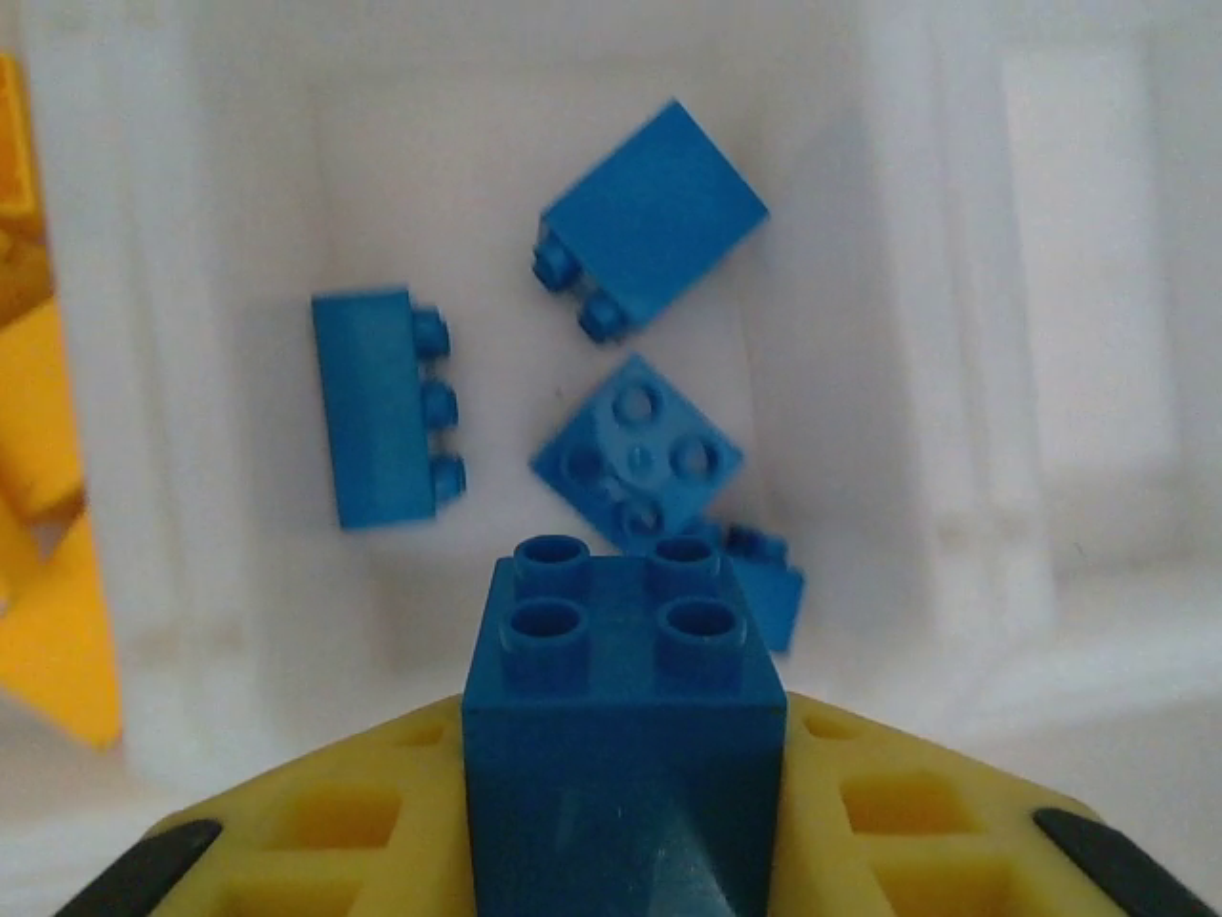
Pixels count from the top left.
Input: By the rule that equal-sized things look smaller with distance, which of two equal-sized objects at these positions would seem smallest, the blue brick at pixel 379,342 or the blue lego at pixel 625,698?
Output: The blue brick.
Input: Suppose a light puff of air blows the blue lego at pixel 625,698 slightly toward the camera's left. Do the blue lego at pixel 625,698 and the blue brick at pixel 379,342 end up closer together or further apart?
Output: Closer together.
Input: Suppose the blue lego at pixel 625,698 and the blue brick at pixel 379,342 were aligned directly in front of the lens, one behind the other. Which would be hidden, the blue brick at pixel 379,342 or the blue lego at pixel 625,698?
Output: The blue brick.
